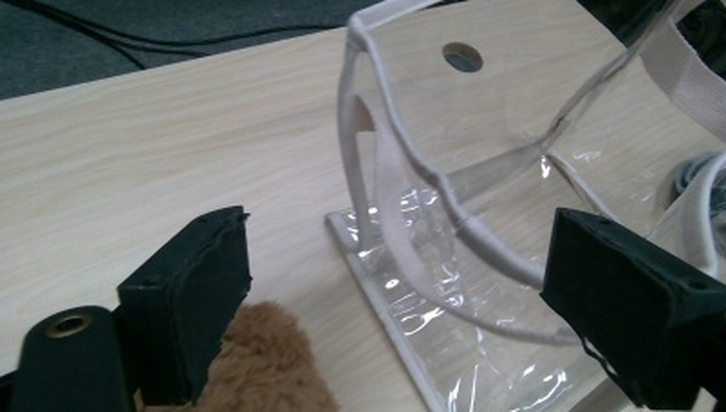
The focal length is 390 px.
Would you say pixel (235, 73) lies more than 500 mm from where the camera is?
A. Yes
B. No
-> B.
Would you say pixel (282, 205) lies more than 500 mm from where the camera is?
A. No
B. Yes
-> A.
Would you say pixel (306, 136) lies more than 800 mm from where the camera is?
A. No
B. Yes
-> A.
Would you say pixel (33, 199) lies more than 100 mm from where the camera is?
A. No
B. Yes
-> B.
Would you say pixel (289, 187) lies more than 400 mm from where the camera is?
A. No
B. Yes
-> A.
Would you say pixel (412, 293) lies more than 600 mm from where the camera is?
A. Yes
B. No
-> B.
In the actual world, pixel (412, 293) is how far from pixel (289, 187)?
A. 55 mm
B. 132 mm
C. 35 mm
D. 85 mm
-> B.
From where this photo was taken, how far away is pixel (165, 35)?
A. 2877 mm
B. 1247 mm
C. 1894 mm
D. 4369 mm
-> B.
